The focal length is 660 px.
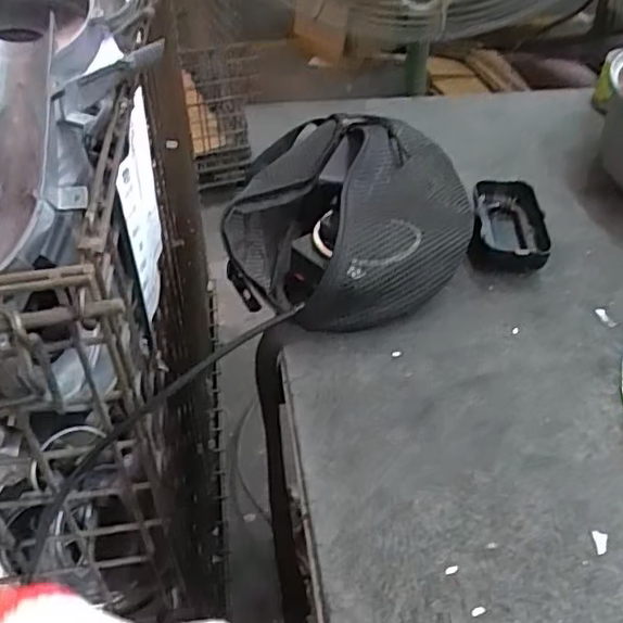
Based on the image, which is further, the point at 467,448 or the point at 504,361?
the point at 504,361

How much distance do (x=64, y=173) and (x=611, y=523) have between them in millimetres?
442

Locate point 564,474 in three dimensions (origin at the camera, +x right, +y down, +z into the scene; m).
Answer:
(0.145, 0.094, 0.380)

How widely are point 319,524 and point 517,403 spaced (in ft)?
0.501

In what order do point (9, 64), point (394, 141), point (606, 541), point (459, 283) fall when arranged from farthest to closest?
point (394, 141) → point (459, 283) → point (9, 64) → point (606, 541)

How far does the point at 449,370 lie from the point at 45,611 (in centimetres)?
30.9

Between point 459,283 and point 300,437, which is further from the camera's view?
point 459,283

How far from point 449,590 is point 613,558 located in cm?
8.9

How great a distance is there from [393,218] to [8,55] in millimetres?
297

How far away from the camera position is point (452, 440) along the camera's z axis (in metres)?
0.397

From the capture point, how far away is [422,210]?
0.552m

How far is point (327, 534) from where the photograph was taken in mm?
349

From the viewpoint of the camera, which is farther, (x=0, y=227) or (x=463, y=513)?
(x=0, y=227)

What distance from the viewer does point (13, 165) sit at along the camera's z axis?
424 mm

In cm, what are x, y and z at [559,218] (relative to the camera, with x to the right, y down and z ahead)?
(21.4, -8.0, 57.1)

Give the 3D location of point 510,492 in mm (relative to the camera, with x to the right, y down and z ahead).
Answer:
(112, 101, 371)

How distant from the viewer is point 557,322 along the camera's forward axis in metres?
0.477

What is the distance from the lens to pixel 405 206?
539 mm

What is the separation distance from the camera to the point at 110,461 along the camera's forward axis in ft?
1.594

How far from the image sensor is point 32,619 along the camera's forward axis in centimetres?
18.1

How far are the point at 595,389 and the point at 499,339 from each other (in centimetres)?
7.0

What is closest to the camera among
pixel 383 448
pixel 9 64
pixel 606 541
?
pixel 606 541

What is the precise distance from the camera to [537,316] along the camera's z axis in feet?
1.584
